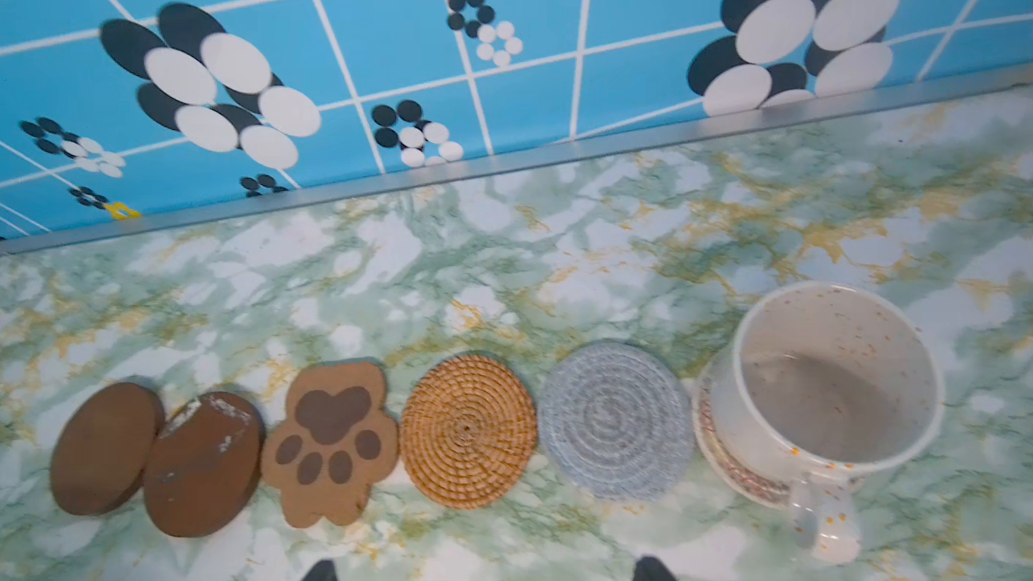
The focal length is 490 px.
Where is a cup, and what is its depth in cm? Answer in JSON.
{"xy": [821, 395], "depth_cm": 31.3}
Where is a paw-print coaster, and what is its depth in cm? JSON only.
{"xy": [330, 452], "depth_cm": 38.5}
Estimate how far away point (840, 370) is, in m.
0.302
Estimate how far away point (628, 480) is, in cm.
32.7
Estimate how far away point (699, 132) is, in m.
0.439
